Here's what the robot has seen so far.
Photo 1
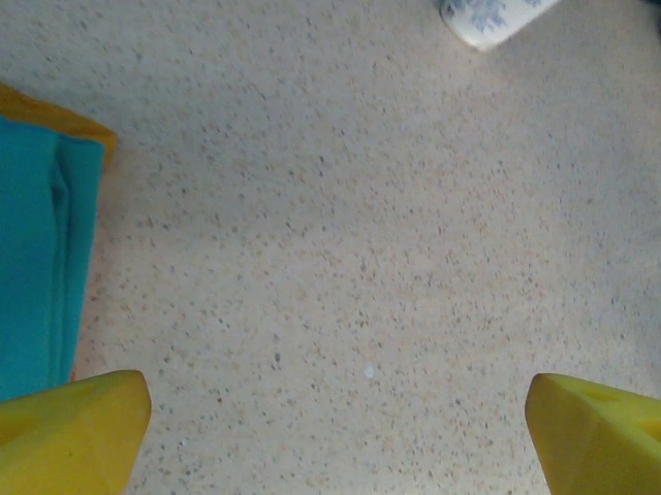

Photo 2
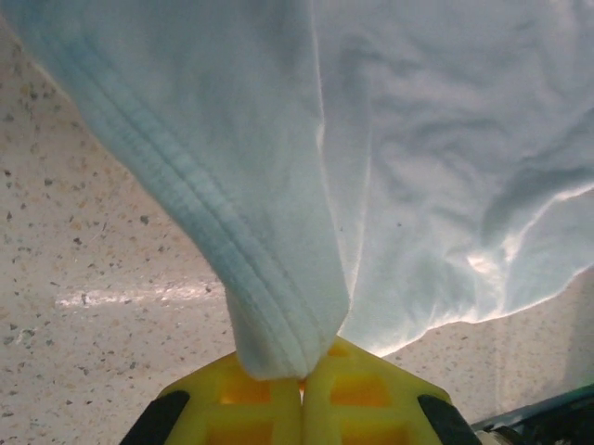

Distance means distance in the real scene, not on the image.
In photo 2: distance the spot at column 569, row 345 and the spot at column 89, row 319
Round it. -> Around 44 cm
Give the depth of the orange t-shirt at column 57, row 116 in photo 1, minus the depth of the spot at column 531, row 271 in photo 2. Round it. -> -4 cm
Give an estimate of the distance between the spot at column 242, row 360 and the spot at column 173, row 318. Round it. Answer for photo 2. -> Around 12 cm
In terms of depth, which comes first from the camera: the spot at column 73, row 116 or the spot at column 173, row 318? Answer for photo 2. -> The spot at column 73, row 116
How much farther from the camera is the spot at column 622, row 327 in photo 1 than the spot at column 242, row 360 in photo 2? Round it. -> 29 cm
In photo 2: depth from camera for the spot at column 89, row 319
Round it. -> Around 16 cm
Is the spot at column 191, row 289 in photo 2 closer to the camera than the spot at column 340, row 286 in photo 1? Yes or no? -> Yes
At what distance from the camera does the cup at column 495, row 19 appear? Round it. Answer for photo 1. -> Around 34 cm
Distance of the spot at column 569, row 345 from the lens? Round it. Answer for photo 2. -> Around 37 cm
